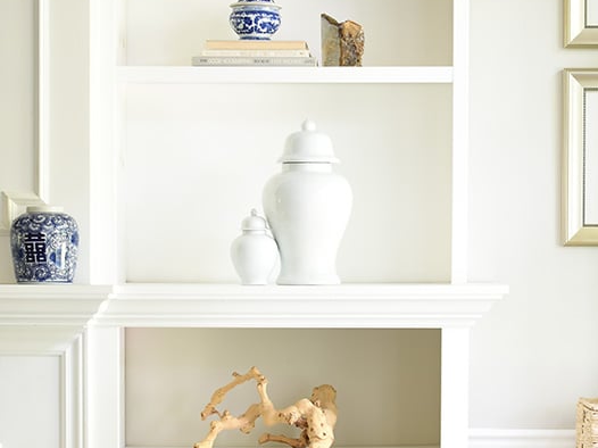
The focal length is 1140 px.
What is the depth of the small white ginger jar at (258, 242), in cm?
259.2
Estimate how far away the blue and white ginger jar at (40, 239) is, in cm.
249.4
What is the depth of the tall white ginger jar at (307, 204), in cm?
260.5
